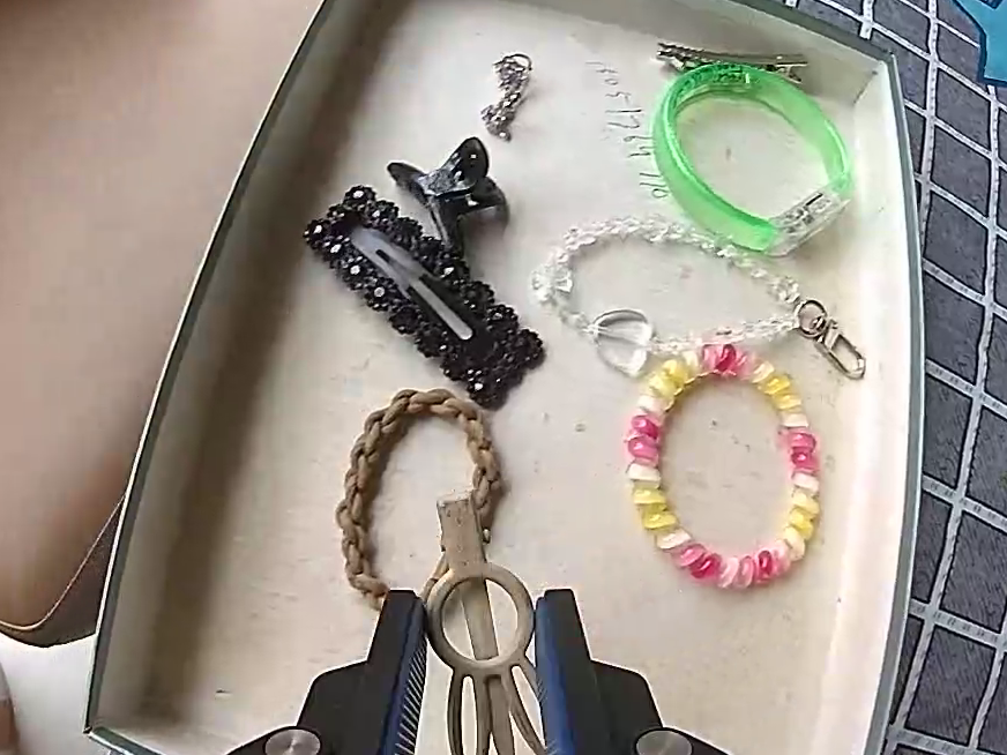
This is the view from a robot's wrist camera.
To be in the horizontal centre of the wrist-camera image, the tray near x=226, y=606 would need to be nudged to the right.
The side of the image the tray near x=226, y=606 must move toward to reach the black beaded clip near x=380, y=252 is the right.
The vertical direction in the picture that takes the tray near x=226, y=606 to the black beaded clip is up.
